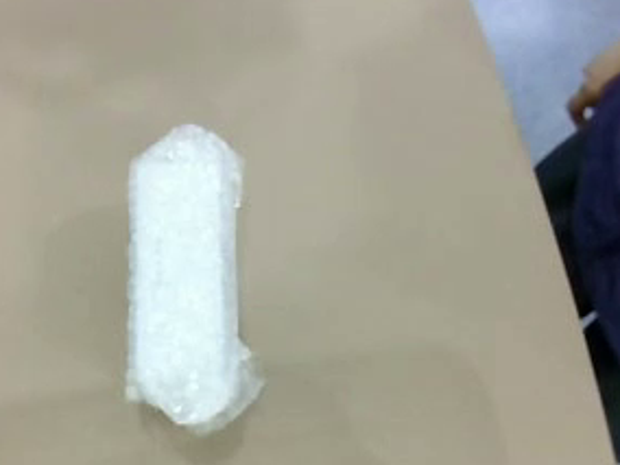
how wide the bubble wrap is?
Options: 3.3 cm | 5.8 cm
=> 5.8 cm
